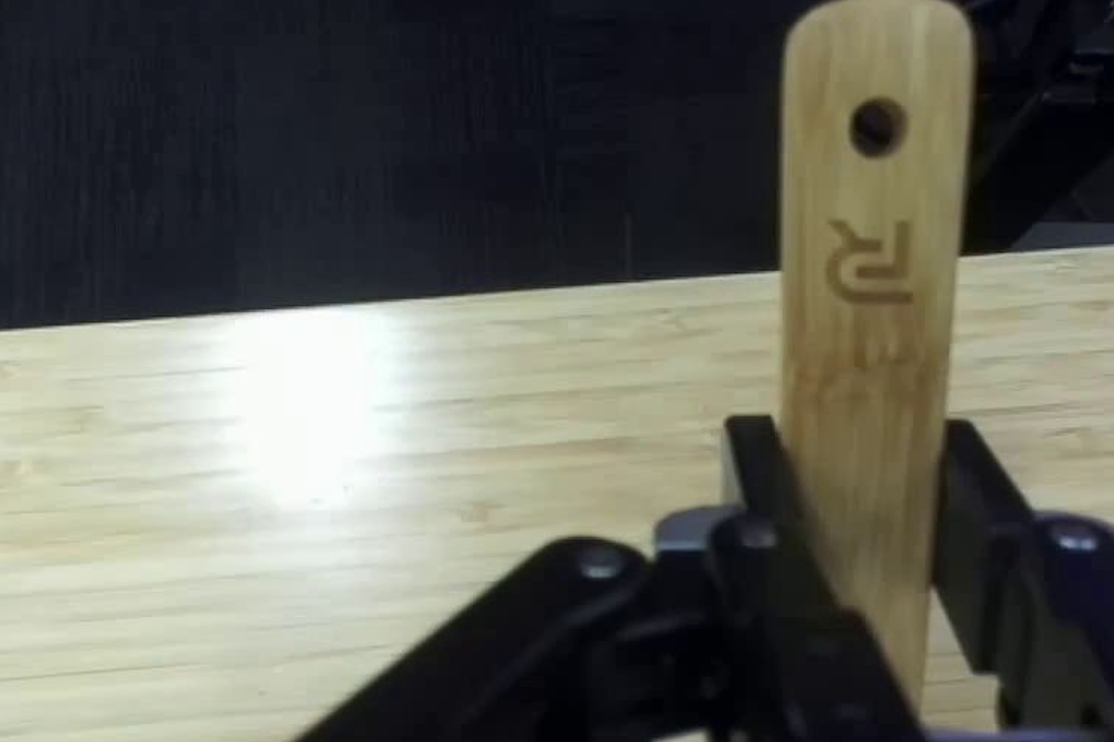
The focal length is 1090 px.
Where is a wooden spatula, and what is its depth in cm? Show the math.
Position in the image: (878, 60)
Edges: (783, 336), (948, 350)
Span in pixels = sqrt((948 - 783)**2 + (350 - 336)**2) = 166 px
Physical span ~ 2.2 cm
Distance = focal length * physical span / span in pixels = 1090 * 2.2 / 166 = 14.4 cm
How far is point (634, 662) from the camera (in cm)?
11.7
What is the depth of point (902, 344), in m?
0.148
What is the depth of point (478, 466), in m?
0.284
